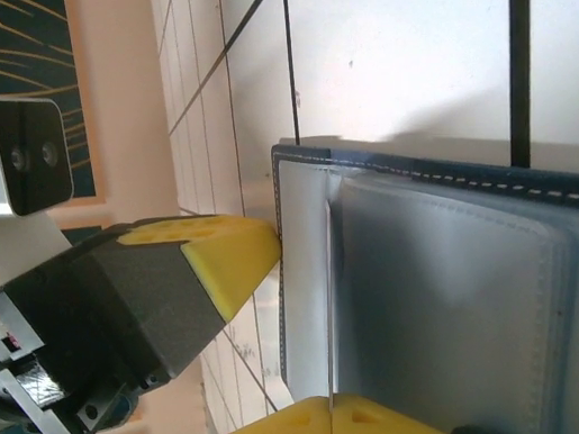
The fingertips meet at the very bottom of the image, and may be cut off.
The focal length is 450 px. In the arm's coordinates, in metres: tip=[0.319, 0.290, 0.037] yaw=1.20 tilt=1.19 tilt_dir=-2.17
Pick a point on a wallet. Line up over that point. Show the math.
Wallet: pixel (498, 299)
Going straight down, the gripper lands at: (411, 399)
Error right in the image: about 0.023 m
Error up in the image: about 0.032 m
Image right, in the arm's axes = (cos(yaw), sin(yaw)) = (cos(1.20), sin(1.20)) = (0.362, 0.932)
Image up, in the arm's axes = (-sin(yaw), cos(yaw)) = (-0.932, 0.362)
Move = error right * image right + error up * image up = 0.023 * (0.362, 0.932) + 0.032 * (-0.932, 0.362) = (-0.021, 0.033) m
Goal = tip + move = (0.319, 0.290) + (-0.021, 0.033) = (0.298, 0.323) m
Length of the move = sqrt((-0.021)^2 + 0.033^2) = 0.039 m
Lined up to begin with (within 0.02 m)? 0.039 >= 0.02, so no
